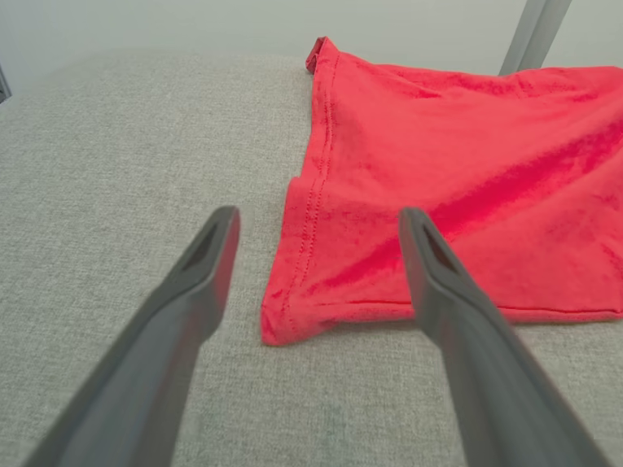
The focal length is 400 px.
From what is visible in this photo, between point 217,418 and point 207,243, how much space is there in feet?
0.32

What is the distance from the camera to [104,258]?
0.20 metres

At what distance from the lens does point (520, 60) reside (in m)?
0.68

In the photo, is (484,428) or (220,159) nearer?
(484,428)

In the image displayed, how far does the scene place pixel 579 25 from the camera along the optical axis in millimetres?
634

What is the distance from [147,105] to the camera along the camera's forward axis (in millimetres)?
309

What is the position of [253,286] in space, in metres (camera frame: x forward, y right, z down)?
(0.195, -0.028, 0.025)

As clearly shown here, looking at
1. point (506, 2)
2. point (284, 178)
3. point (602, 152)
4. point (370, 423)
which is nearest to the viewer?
point (370, 423)

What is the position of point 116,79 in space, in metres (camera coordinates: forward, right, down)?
(0.348, -0.179, -0.142)

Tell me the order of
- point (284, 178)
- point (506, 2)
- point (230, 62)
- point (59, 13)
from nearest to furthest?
point (284, 178), point (230, 62), point (506, 2), point (59, 13)

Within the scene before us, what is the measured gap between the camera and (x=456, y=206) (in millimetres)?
221

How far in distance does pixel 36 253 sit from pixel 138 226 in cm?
5.1

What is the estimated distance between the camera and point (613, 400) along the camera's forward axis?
0.17m

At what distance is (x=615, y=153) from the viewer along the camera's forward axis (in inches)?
10.59

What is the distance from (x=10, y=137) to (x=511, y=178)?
345 millimetres

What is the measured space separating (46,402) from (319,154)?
0.636 feet

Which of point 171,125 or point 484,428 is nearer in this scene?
point 484,428

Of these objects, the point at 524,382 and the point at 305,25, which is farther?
the point at 305,25

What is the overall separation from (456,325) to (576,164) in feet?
0.86

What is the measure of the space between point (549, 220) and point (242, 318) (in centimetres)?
16.7

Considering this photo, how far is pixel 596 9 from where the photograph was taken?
615 millimetres

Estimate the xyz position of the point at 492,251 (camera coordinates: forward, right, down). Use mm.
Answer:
(194, 88, 8)

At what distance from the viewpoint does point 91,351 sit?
16.8cm
